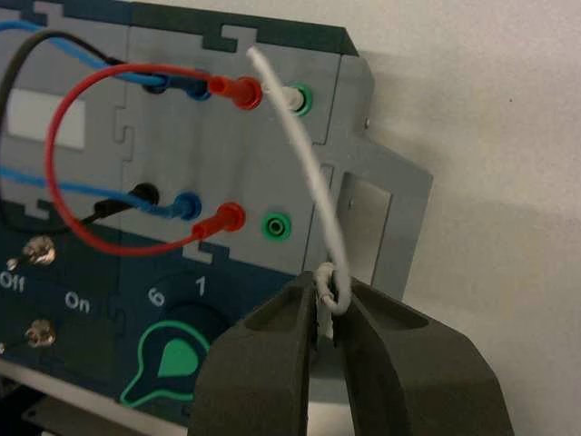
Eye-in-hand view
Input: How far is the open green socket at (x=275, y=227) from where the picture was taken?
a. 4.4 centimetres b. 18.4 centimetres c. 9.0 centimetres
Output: b
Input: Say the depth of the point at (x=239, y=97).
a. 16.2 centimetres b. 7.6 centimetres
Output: a
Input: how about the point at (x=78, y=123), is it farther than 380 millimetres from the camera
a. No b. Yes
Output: a
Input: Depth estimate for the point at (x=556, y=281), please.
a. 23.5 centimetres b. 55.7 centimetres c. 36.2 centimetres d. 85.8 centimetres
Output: a
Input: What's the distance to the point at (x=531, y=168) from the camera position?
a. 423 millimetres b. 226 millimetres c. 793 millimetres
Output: b
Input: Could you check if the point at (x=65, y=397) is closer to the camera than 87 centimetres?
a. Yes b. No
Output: a
